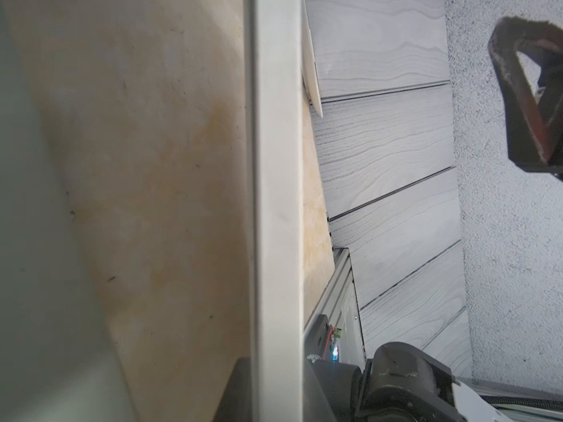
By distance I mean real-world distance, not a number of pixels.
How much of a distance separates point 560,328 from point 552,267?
0.109 meters

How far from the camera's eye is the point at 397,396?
0.772 feet

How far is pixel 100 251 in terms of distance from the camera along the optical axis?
4.99 inches

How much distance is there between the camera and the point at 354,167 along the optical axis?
0.523 meters

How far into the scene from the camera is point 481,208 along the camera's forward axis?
487 millimetres

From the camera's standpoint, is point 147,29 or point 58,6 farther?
point 147,29

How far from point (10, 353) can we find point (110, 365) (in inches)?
1.75

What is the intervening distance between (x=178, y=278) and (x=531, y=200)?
550 millimetres

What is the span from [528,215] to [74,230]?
23.84 inches

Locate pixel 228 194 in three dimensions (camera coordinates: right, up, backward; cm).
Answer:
(-4.7, 1.3, -23.0)

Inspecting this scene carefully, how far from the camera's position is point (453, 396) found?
0.251 m

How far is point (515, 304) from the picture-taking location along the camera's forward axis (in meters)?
0.511

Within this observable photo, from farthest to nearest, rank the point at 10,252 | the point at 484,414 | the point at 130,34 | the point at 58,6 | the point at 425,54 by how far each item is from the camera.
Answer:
the point at 425,54
the point at 484,414
the point at 130,34
the point at 58,6
the point at 10,252

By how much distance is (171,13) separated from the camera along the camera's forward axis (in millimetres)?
185

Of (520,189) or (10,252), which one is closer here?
(10,252)

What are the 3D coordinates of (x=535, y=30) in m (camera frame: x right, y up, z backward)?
(0.128, 0.087, -0.146)

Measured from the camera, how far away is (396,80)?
18.38 inches
